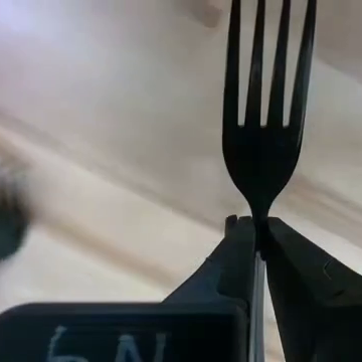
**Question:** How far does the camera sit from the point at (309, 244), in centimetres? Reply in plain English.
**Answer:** Seen from the camera, the point at (309, 244) lies at a depth of 8 centimeters.

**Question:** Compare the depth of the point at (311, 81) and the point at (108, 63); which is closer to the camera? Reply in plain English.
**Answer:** Of the point at (311, 81) and the point at (108, 63), the one in front from the camera's view is the point at (311, 81).

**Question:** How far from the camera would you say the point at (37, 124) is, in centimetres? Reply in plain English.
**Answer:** From the look of it, the point at (37, 124) is 17 centimeters from the camera.

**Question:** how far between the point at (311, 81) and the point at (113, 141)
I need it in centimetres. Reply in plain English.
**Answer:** As the crow flies, the point at (311, 81) to the point at (113, 141) is 9 centimeters.

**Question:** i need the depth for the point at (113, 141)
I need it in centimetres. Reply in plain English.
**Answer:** The distance between the camera and the point at (113, 141) comes out to 16 centimeters.

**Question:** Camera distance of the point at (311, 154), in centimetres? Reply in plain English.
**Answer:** From where the picture was taken, the point at (311, 154) is about 14 centimeters away.

